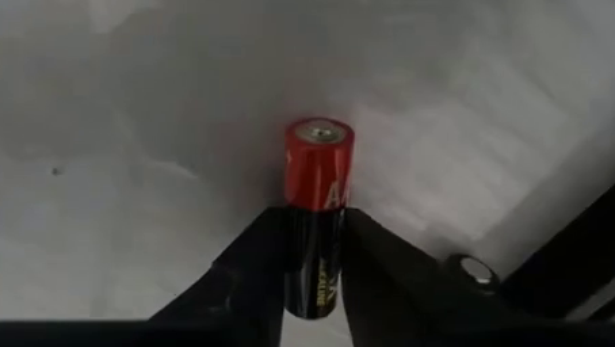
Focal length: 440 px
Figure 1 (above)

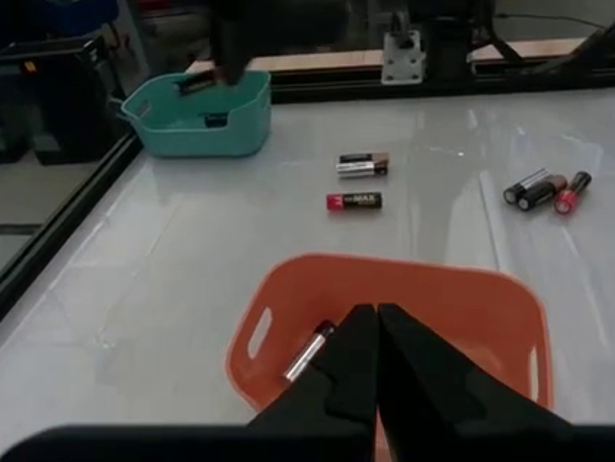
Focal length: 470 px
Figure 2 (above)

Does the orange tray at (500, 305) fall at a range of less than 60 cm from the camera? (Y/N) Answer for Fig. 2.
Y

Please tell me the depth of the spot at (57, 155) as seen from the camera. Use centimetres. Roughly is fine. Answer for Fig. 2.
approximately 236 cm

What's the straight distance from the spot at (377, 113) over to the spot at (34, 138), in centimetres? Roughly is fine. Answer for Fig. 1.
approximately 7 cm

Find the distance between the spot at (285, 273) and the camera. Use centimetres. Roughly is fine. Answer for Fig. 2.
approximately 28 cm

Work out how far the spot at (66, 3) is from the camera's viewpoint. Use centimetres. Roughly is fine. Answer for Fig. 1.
approximately 8 cm

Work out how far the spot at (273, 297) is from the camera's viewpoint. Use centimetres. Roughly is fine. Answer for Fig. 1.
approximately 8 cm

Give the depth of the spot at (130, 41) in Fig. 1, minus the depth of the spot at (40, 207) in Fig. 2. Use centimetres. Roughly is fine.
-201 cm

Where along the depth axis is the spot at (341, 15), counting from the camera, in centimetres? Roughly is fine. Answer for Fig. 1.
approximately 9 cm

